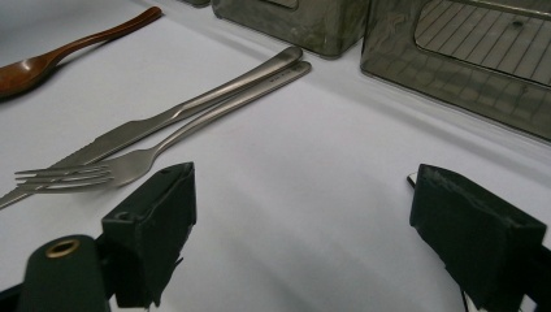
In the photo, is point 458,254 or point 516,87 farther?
point 516,87

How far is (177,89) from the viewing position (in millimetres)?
214

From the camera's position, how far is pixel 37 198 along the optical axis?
160mm

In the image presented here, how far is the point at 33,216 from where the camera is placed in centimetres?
15.2

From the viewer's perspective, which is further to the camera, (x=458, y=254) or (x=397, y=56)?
(x=397, y=56)

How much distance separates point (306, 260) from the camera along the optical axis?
0.412 ft

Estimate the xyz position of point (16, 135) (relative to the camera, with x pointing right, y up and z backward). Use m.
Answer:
(-0.182, 0.014, -0.197)

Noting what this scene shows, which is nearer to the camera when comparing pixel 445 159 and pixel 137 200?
pixel 137 200

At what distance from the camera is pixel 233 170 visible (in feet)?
0.529

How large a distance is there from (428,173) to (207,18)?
0.896ft

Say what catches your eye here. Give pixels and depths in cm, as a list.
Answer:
- knife (163,122): 18.7 cm

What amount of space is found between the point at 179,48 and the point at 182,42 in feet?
0.038

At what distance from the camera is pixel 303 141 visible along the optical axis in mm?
171

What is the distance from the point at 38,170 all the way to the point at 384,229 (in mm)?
198

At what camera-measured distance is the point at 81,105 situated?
21.2 centimetres

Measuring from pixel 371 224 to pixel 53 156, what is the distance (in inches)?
7.73

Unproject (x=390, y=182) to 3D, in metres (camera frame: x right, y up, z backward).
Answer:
(0.060, -0.014, -0.147)

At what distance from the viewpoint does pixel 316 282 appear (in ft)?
0.391
